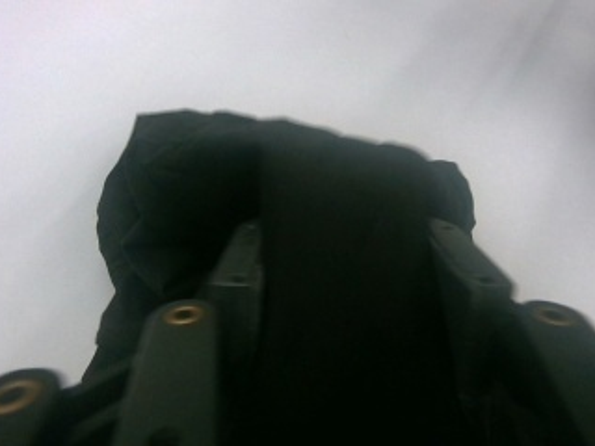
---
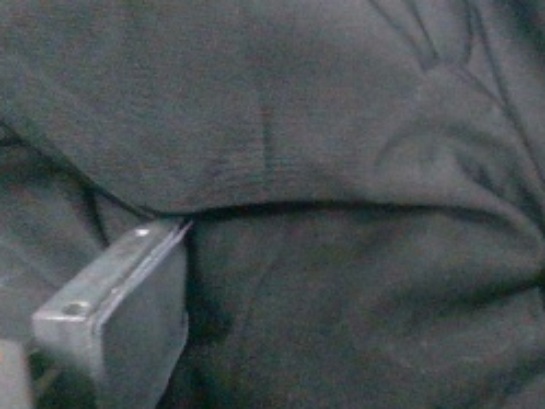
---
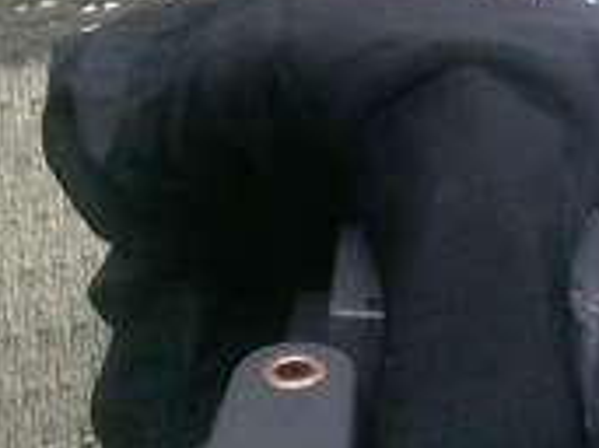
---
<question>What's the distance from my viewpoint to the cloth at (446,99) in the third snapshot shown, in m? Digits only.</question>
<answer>0.092</answer>
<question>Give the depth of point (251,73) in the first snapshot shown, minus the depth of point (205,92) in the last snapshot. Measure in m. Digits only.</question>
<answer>0.173</answer>
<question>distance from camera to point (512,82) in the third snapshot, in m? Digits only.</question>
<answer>0.092</answer>
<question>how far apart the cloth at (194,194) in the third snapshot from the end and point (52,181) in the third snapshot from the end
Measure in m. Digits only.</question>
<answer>0.146</answer>
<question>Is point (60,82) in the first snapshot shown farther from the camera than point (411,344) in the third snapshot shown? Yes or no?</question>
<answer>Yes</answer>
